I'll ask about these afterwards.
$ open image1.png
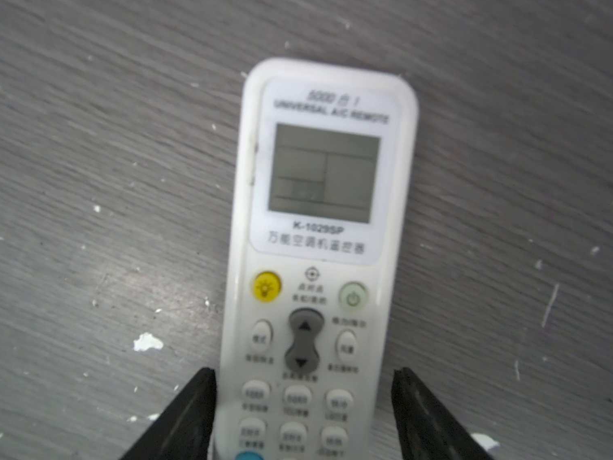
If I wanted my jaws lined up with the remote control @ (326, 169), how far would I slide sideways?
My estimate is 0.007 meters to the right.

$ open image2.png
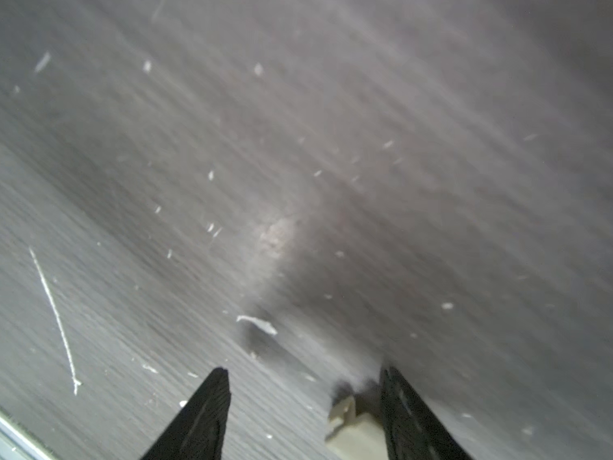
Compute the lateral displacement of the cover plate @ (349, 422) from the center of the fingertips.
For the cover plate @ (349, 422): 0.017 meters to the right.

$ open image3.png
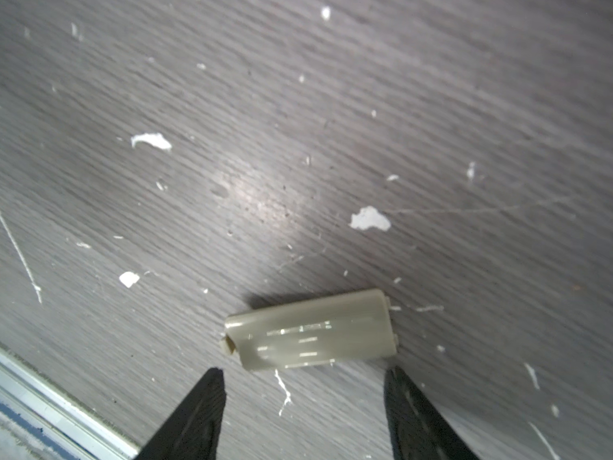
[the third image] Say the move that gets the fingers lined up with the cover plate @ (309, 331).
0.003 meters to the right and 0.015 meters up.

